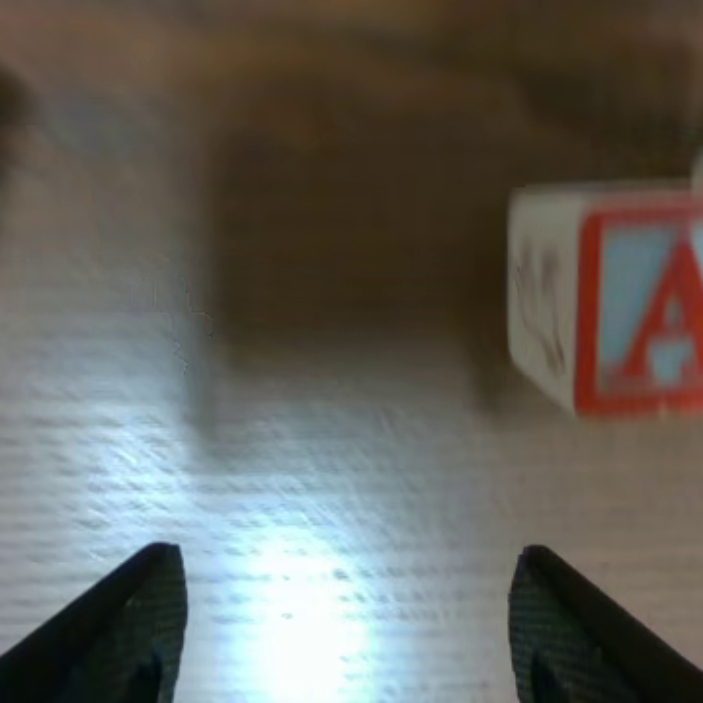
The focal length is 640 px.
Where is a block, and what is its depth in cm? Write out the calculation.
Position in the image: (647, 286)
Edge pixels: (651, 186), (651, 413)
Span in the image = 413 - 186 = 227 px
Real span ≈ 2.9 cm
Depth = focal length * real span / span in the image = 640 * 2.9 / 227 = 8.2 cm
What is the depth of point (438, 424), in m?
0.119
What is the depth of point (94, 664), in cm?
6.4
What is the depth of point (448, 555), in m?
0.126
